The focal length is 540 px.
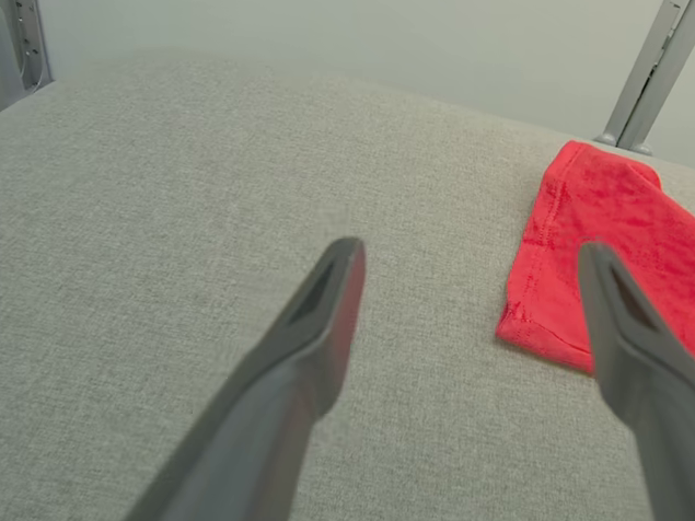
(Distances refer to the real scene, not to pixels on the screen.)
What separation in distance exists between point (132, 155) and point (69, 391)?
177mm

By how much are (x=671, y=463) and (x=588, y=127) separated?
2.912 feet

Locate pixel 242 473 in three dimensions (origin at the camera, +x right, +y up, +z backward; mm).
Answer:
(-12, -25, -66)

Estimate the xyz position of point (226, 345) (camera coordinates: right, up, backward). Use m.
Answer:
(-0.056, -0.040, -0.274)

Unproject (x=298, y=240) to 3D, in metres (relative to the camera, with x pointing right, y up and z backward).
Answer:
(-0.028, 0.013, -0.328)

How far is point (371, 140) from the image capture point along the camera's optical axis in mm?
424

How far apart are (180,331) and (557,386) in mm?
192

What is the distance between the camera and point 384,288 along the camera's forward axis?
0.31m

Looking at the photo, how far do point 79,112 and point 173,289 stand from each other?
20.6 centimetres

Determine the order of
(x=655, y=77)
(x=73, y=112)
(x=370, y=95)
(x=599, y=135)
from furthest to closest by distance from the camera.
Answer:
(x=599, y=135) → (x=655, y=77) → (x=370, y=95) → (x=73, y=112)

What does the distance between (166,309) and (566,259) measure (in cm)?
23.0

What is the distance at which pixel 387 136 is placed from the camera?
1.423 ft

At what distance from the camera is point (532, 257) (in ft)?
1.08

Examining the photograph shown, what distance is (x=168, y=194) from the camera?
1.145 feet

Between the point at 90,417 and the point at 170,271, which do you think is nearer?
the point at 90,417

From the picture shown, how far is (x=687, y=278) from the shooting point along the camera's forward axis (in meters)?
0.29

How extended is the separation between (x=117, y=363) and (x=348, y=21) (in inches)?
27.68

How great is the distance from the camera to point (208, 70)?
499mm

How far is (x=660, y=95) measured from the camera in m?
0.77

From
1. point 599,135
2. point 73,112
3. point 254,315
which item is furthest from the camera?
point 599,135

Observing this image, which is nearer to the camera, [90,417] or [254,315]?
[90,417]

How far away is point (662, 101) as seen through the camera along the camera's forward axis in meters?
0.78

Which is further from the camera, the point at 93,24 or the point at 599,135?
the point at 93,24
